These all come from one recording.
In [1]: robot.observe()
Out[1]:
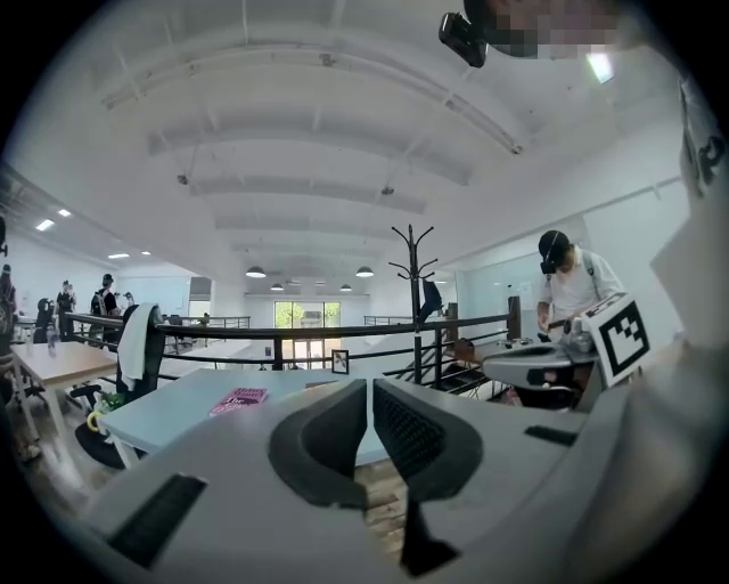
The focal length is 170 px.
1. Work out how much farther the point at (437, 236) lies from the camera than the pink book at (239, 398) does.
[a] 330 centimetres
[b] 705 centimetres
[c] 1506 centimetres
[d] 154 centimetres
a
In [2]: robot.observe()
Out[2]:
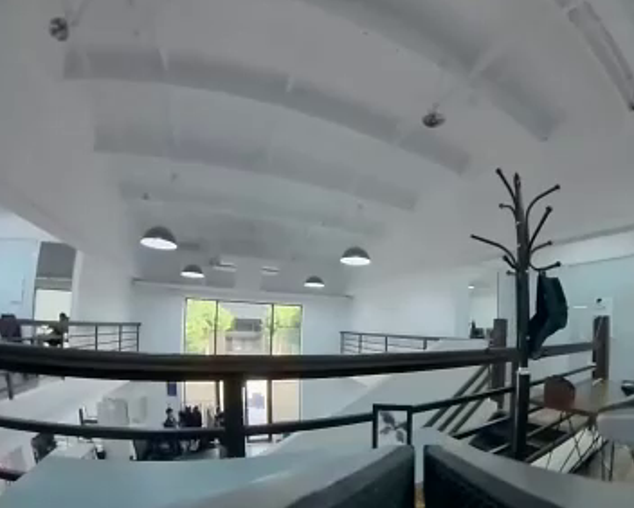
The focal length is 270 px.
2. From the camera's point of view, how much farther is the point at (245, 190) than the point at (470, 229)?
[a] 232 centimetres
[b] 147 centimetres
b
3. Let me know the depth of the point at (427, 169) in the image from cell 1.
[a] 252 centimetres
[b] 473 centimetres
a
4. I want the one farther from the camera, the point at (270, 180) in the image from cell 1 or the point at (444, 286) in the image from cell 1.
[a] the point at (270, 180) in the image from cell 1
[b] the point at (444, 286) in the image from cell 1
b
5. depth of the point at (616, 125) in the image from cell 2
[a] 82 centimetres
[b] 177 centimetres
b
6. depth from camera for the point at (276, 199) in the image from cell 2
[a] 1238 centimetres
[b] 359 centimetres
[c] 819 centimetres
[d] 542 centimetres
d
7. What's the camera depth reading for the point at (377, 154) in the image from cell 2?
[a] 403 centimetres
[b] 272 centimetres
a
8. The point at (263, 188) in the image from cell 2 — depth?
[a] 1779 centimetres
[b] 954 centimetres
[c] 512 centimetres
c
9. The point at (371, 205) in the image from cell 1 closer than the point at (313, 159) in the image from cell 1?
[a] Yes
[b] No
b
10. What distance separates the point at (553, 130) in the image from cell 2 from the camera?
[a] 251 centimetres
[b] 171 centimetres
a
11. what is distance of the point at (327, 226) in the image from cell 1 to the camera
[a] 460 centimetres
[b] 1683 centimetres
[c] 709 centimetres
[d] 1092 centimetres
a
